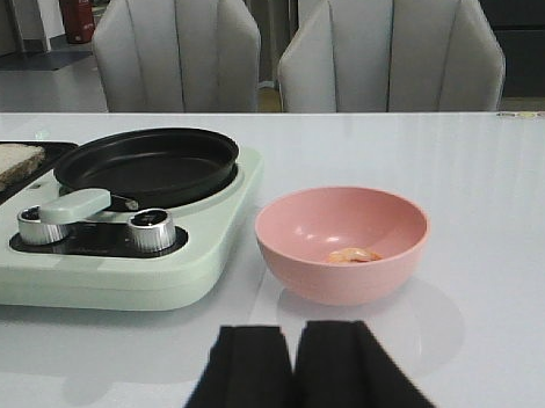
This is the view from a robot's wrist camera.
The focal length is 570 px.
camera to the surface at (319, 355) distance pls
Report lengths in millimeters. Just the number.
104
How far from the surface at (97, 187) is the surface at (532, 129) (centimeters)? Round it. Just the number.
58
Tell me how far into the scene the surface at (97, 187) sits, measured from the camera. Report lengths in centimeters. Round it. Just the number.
52
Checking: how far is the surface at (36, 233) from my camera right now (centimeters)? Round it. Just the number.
42
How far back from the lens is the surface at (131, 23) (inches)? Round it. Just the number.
68
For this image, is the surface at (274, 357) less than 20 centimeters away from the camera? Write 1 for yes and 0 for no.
1
